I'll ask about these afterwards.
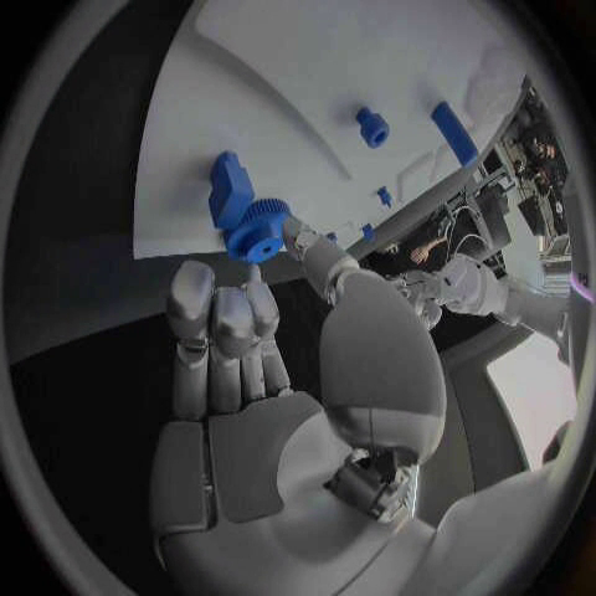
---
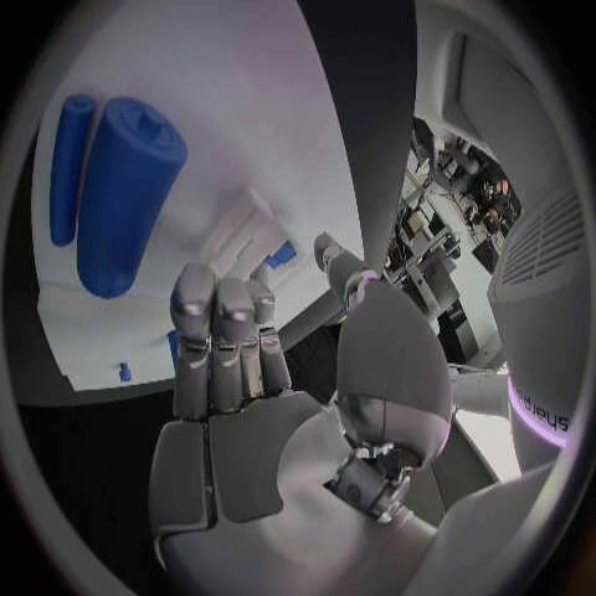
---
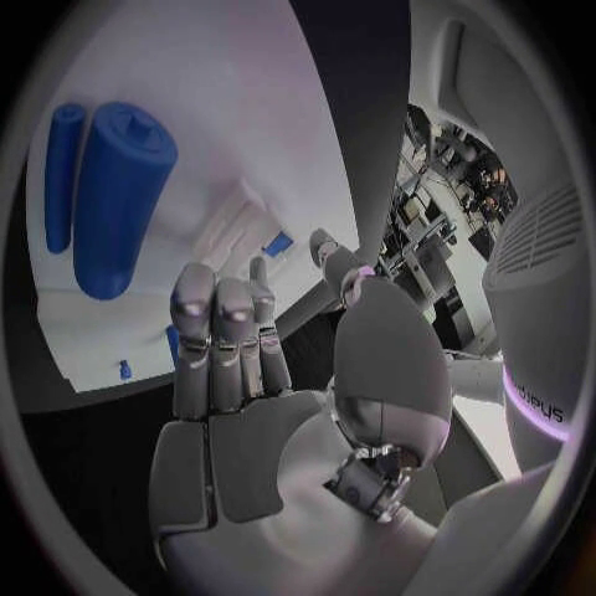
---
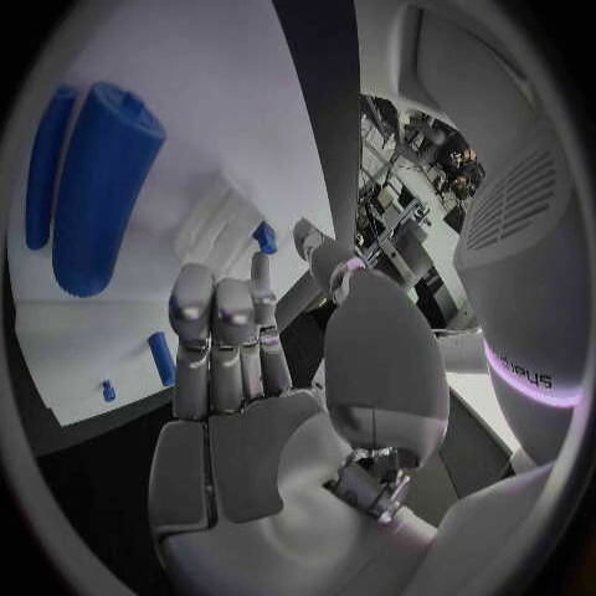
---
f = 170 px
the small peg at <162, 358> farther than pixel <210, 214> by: 23 millimeters
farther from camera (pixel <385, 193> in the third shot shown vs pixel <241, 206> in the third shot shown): Pixel <385, 193> in the third shot shown
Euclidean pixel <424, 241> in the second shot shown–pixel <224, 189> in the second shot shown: 1509 millimeters
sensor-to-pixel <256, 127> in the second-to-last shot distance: 72 millimeters
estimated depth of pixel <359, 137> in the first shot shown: 79 millimeters
